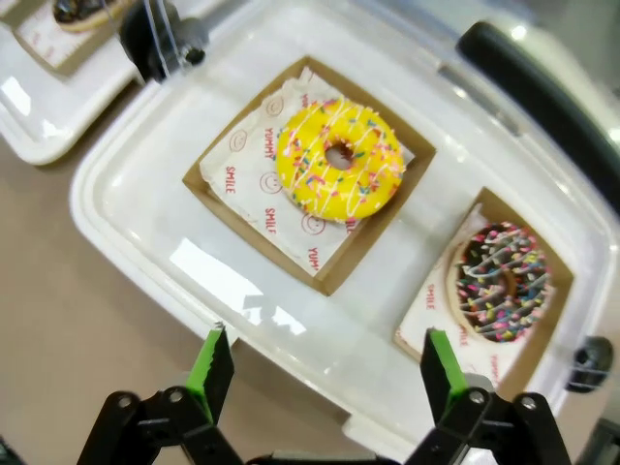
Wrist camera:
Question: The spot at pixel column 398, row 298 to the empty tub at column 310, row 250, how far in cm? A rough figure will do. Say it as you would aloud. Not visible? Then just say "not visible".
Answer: not visible

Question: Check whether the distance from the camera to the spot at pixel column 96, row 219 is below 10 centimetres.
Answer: No.

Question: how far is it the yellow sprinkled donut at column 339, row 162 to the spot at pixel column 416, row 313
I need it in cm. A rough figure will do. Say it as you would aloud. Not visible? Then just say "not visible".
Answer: Thirteen centimetres.

